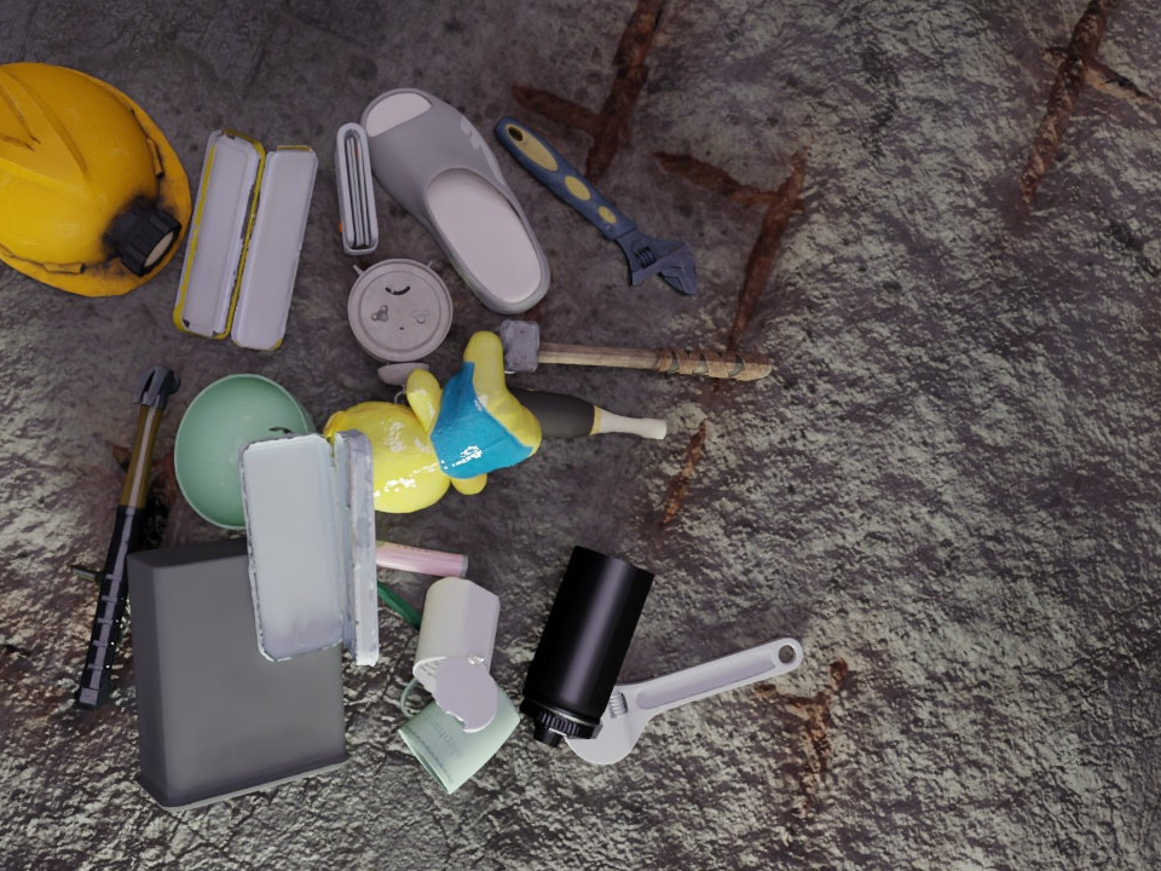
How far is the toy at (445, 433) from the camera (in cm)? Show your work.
Edge pixels: (324, 436), (498, 338)
True size across the line of sight: about 19.1 cm
Size in the image = sqrt((498 - 324)^2 + (436 - 338)^2) = 200 px
Focal length: about 1110 px
Depth = focal length * true size / size in the image = 1110 * 19.1 / 200 = 106.0 cm
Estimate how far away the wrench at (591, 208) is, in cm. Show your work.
Edge pixels: (494, 135), (697, 284)
True size across the line of sight: about 26.4 cm
Size in the image = sqrt((697 - 494)^2 + (284 - 135)^2) = 252 px
Depth = focal length * true size / size in the image = 1110 * 26.4 / 252 = 116.3 cm
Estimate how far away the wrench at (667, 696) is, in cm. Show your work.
Edge pixels: (573, 752), (790, 637)
True size across the line of sight: about 26.0 cm
Size in the image = sqrt((790 - 573)^2 + (752 - 637)^2) = 246 px
Depth = focal length * true size / size in the image = 1110 * 26.0 / 246 = 117.3 cm
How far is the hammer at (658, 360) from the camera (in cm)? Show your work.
Edge pixels: (504, 348), (765, 357)
True size across the line of sight: about 26.8 cm
Size in the image = sqrt((765 - 504)^2 + (357 - 348)^2) = 261 px
Depth = focal length * true size / size in the image = 1110 * 26.8 / 261 = 114.0 cm
